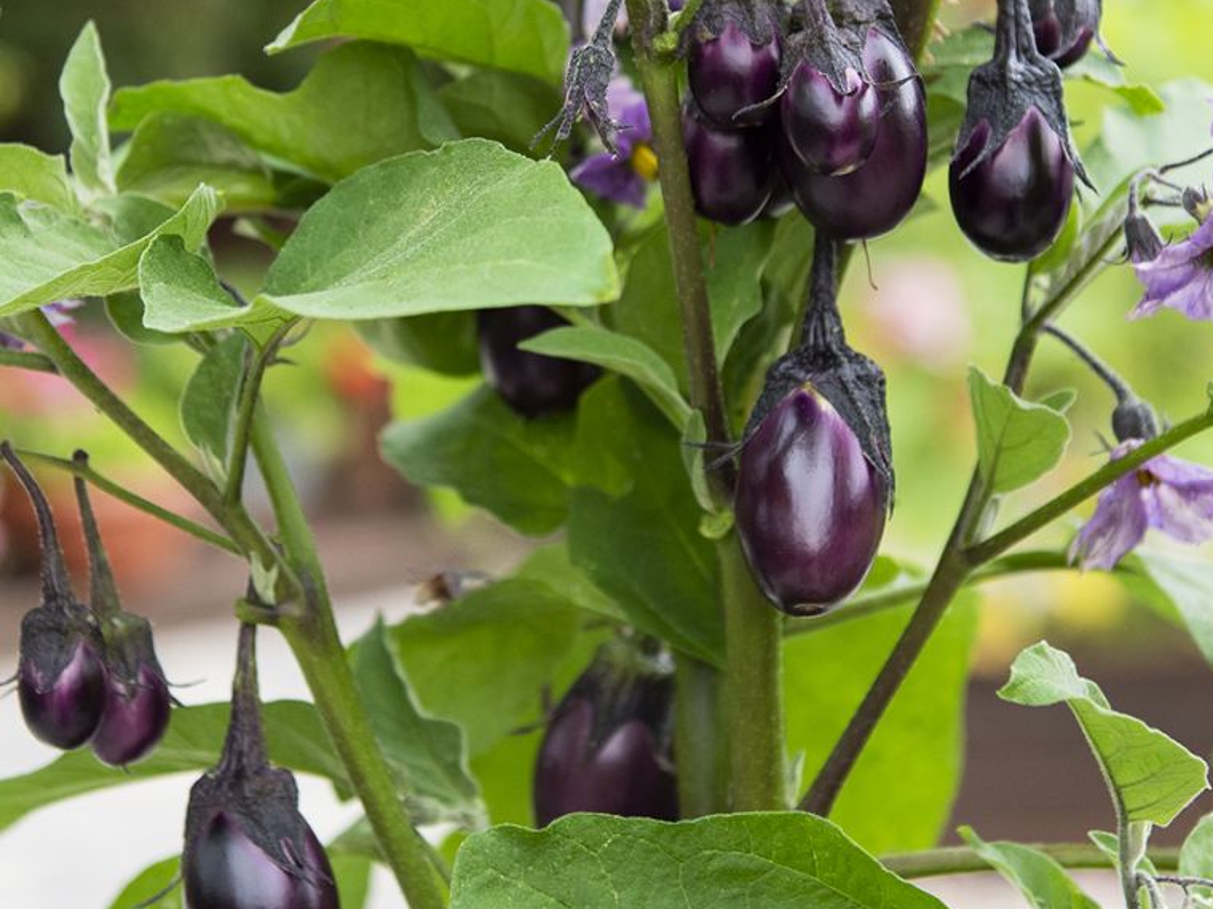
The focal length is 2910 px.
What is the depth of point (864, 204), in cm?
61.2
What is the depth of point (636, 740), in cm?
74.2
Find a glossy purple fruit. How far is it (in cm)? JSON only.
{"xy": [808, 504], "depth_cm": 62.2}
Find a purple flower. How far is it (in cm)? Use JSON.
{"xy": [1161, 507], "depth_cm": 70.8}
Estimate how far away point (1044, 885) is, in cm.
67.0
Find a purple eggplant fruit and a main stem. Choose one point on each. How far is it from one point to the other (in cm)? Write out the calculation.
Purple eggplant fruit: pixel (257, 877), depth ≈ 66.3 cm
Main stem: pixel (739, 587), depth ≈ 68.5 cm
Difference across the image ≈ 12.8 cm
Depth difference = 68.5 − 66.3 = 2.2 cm
Distance = √(difference across the image² + depth difference²) = √(12.8² + 2.2²) = 13.0 cm
